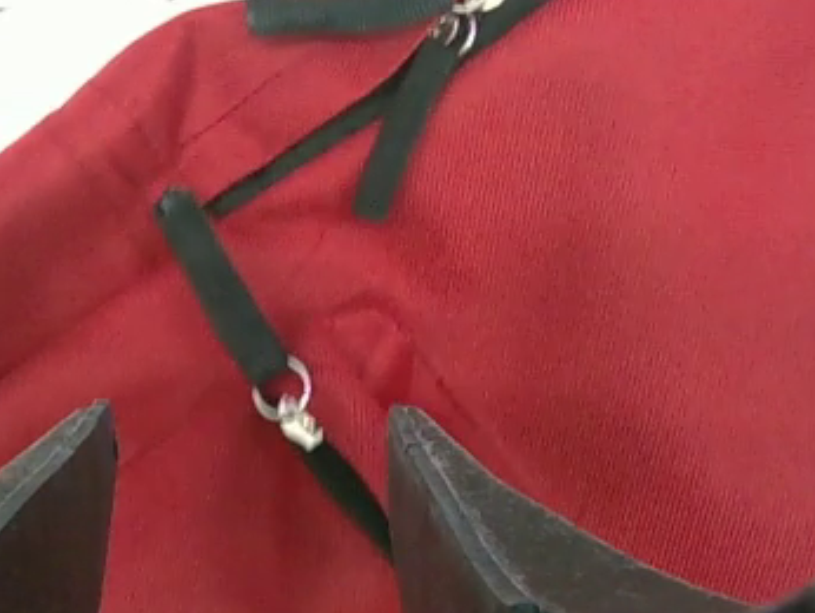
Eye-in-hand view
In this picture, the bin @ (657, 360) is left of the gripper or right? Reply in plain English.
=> I can't tell, because I don't see any bin.
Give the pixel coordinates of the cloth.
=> (700, 258)
